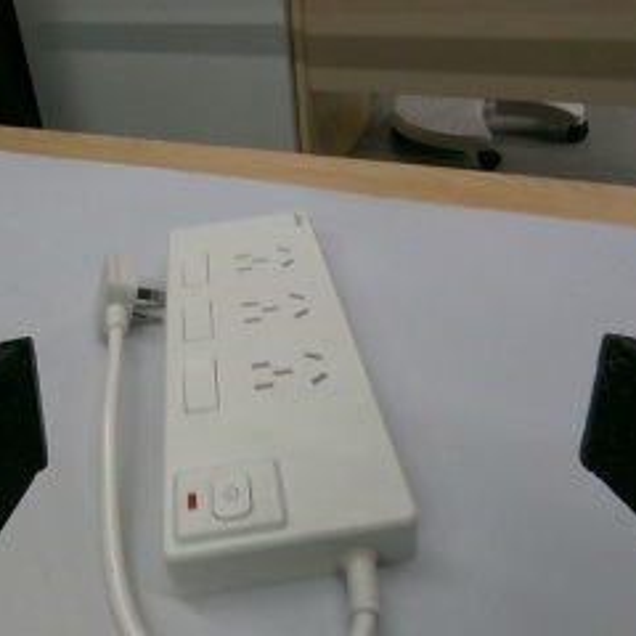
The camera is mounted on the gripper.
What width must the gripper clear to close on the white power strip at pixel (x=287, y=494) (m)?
0.082
